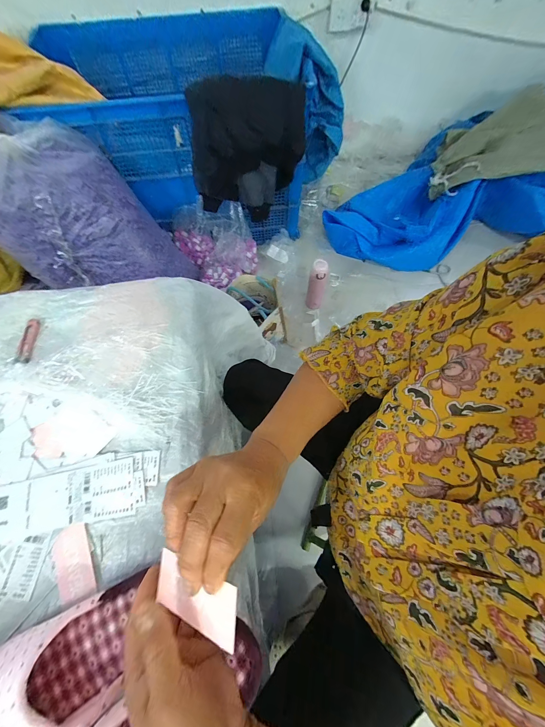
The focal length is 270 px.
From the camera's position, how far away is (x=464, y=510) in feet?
0.613

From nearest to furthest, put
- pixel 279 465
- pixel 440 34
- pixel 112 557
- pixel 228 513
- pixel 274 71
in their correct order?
pixel 228 513 → pixel 279 465 → pixel 112 557 → pixel 274 71 → pixel 440 34

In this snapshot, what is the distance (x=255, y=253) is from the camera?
112.2cm

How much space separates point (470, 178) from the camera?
1.078m

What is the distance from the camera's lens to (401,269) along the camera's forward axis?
116.9 cm

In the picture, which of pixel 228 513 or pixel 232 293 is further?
pixel 232 293

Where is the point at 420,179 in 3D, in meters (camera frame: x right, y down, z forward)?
(0.643, -0.799, 1.171)

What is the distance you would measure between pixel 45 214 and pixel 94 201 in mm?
126

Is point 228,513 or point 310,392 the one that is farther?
point 310,392

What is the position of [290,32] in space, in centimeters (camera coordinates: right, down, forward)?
(5.1, -92.0, 75.0)

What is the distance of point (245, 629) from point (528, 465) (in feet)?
1.066

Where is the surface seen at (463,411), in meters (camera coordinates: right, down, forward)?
(0.141, 0.036, 0.199)

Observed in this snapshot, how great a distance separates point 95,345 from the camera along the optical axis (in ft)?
1.373

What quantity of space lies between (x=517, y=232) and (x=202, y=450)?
1500mm

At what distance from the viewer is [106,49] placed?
95.2 centimetres

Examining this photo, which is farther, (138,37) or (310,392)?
(138,37)

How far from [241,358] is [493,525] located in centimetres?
62.8

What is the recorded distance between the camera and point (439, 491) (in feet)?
0.720

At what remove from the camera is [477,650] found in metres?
0.175

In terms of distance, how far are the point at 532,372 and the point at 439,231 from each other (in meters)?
1.204

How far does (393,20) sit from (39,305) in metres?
1.542

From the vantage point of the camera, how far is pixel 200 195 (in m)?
0.946

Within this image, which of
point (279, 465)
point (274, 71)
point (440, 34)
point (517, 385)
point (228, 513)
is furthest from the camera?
point (440, 34)
